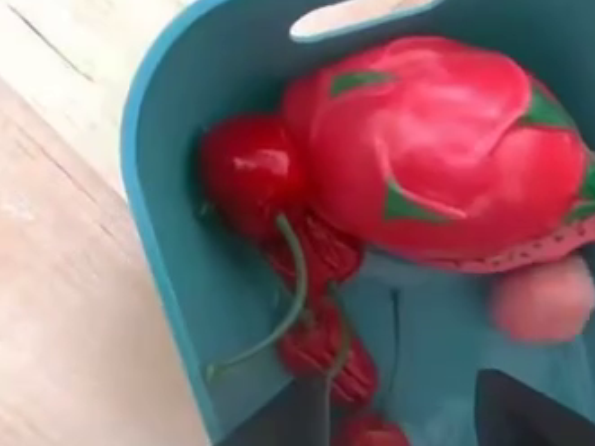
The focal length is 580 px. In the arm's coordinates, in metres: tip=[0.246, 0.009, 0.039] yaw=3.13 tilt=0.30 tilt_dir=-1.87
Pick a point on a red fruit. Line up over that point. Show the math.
Red fruit: at (369, 439)
Where the gripper would land: (378, 344)
Error right in the picture ≈ -0.005 m
Error up in the picture ≈ -0.019 m
Picture right, in the arm's axes = (cos(yaw), sin(yaw)) = (cos(3.13), sin(3.13)) = (-1.000, 0.012)
Picture up, in the arm's axes = (-sin(yaw), cos(yaw)) = (-0.012, -1.000)
Move = error right * picture right + error up * picture up = -0.005 * (-1.000, 0.012) + (-0.019) * (-0.012, -1.000) = (0.005, 0.019) m
New position = tip + move = (0.246, 0.009) + (0.005, 0.019) = (0.251, 0.028) m
Length of the move = sqrt(0.005^2 + 0.019^2) = 0.01965 m
Lined up already (within 0.02 m)? 0.01965 < 0.02, so yes
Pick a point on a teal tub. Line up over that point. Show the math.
Teal tub: at (577, 15)
Where the gripper would land: (378, 344)
Error right in the picture ≈ 0.036 m
Error up in the picture ≈ 0.073 m
Picture right, in the arm's axes = (cos(yaw), sin(yaw)) = (cos(3.13), sin(3.13)) = (-1.000, 0.012)
Picture up, in the arm's axes = (-sin(yaw), cos(yaw)) = (-0.012, -1.000)
Move = error right * picture right + error up * picture up = 0.036 * (-1.000, 0.012) + 0.073 * (-0.012, -1.000) = (-0.037, -0.073) m
New position = tip + move = (0.246, 0.009) + (-0.037, -0.073) = (0.209, -0.064) m
Length of the move = sqrt((-0.037)^2 + (-0.073)^2) = 0.082 m
Lined up already (within 0.02 m)? 0.082 >= 0.02, so no
